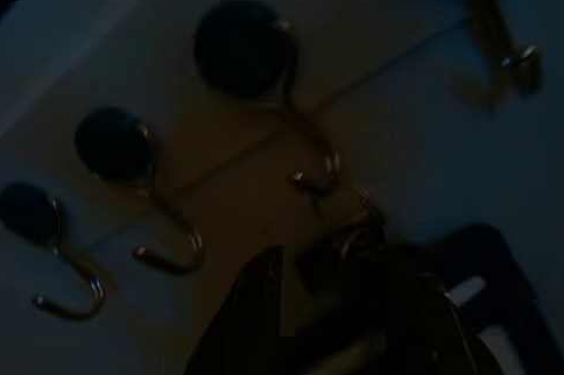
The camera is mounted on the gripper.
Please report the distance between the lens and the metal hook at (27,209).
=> around 13.0 centimetres
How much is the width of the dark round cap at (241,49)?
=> around 1.9 centimetres
